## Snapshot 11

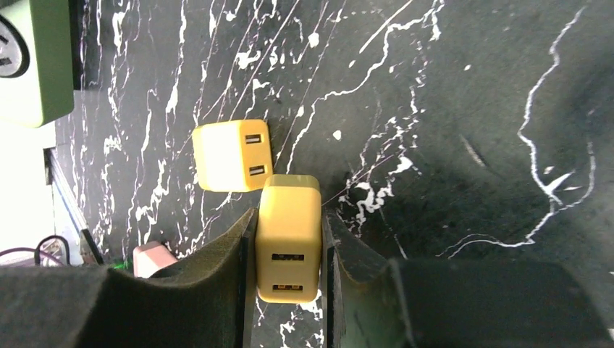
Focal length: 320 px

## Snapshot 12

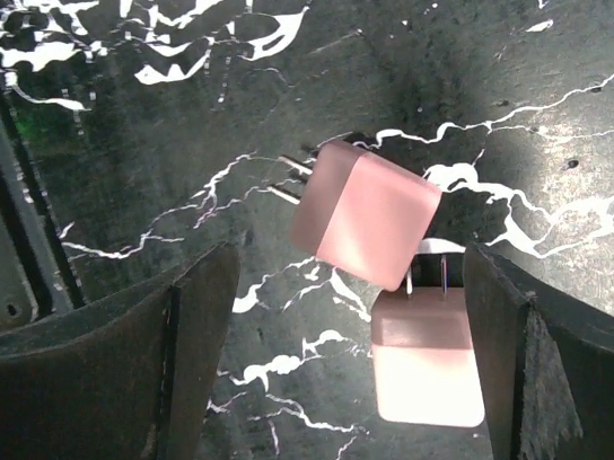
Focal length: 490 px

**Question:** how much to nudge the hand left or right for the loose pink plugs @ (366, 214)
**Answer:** right: 0.006 m

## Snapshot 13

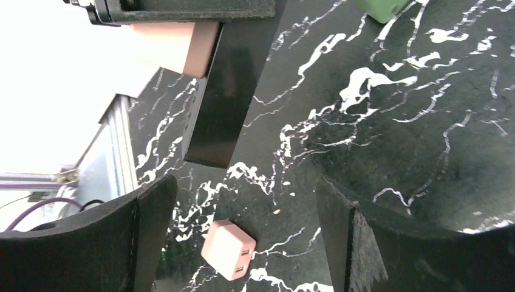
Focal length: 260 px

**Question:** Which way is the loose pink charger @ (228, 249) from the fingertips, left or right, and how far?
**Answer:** left: 0.020 m

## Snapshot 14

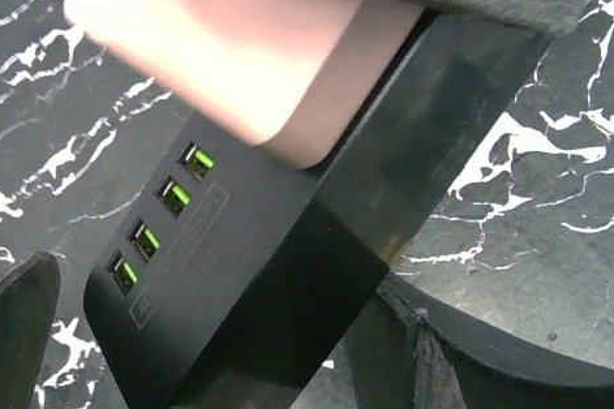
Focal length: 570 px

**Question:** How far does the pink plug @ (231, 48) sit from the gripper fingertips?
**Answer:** 0.081 m

